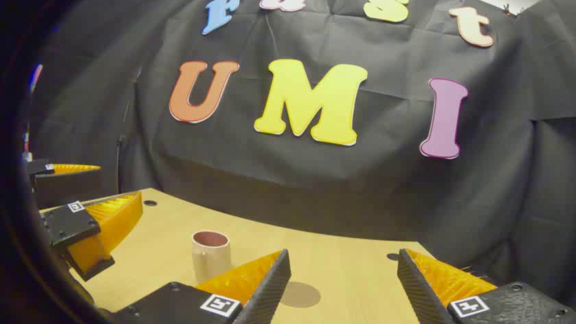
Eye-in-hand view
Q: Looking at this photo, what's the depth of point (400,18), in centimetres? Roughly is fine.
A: The depth is 65 centimetres.
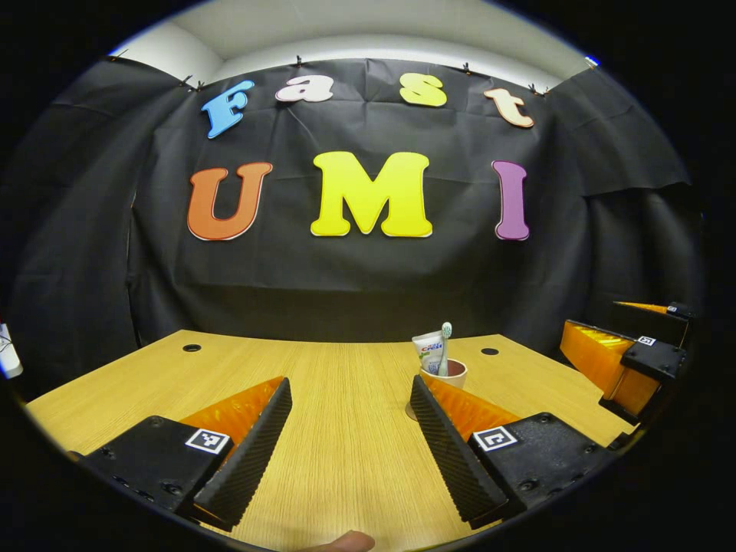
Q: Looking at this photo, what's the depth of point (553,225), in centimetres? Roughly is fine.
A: The depth is 70 centimetres.
